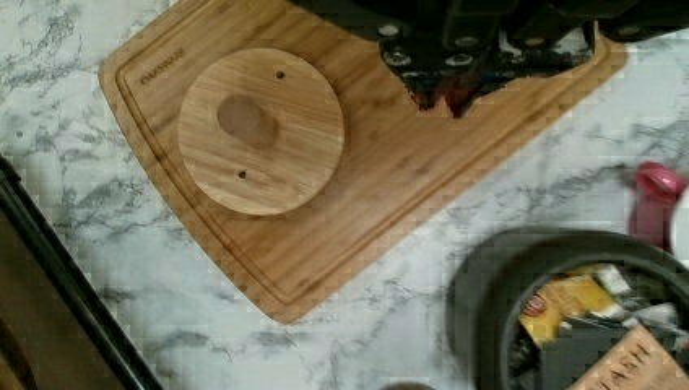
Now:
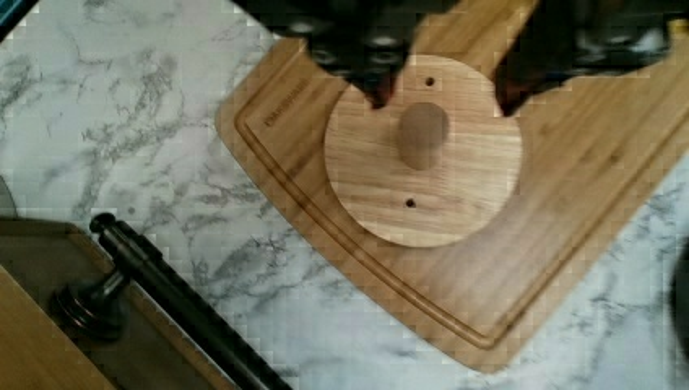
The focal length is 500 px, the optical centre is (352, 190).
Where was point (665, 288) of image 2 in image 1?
[447, 284]
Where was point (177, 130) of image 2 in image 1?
[71, 72]
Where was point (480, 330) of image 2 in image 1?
[284, 288]
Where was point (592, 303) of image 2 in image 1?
[384, 283]
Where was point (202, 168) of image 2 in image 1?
[85, 109]
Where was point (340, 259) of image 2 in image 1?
[182, 210]
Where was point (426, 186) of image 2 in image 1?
[258, 163]
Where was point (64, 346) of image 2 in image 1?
out of view
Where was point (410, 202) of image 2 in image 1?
[242, 174]
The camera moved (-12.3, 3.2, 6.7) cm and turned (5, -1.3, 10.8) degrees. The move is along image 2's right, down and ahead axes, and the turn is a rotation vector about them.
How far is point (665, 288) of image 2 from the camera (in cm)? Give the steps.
Match in image 1: (447, 284)
Lens distortion: small
Corrected for the turn = (447, 284) rotated by (-5, 1.3, -10.8) degrees = (481, 309)
Parallax in x = 481 - 665 = -184 px
Pixels from centre = 481 - 352 = 129 px
Depth = (focal length * move right - pixels from centre * move ahead) / parallax = (500 * (-12.3) - 129 * 6.7) / (-184) = (-6150 - 864.3) / (-184) = -7014.3 / (-184) = 38.1 cm
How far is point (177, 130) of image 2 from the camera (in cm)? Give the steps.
Match in image 1: (71, 72)
Lens distortion: small
Corrected for the turn = (71, 72) rotated by (-5, 1.3, -10.8) degrees = (76, 170)
Parallax in x = 76 - 177 = -101 px
Pixels from centre = 76 - 352 = -276 px
Depth = (focal length * move right - pixels from centre * move ahead) / parallax = (500 * (-12.3) - (-276) * 6.7) / (-101) = (-6150 - (-1849.2)) / (-101) = -4300.8 / (-101) = 42.6 cm
